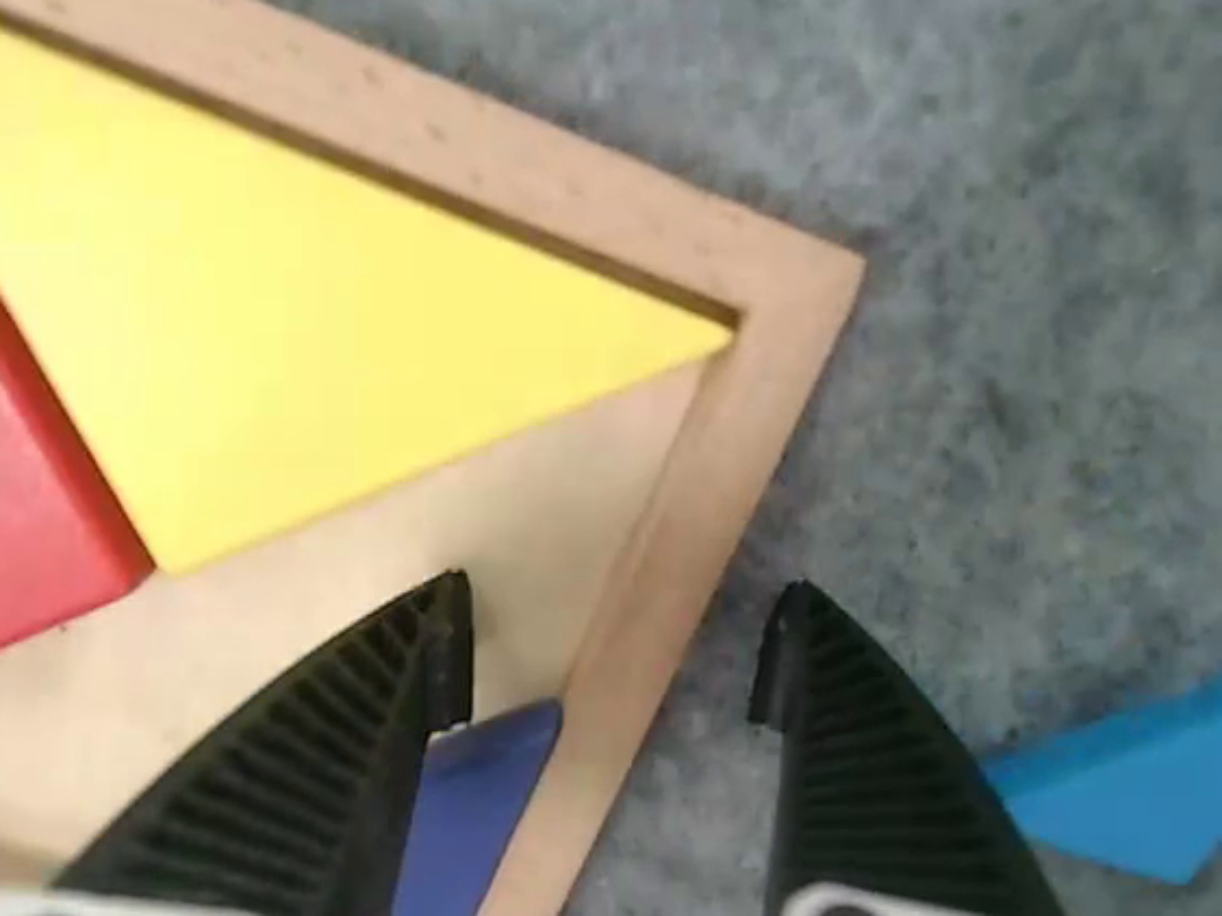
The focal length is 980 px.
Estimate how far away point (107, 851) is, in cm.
8.1
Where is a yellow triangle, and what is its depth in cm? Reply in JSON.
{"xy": [270, 333], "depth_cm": 11.1}
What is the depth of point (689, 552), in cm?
12.0
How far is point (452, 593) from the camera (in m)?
0.116
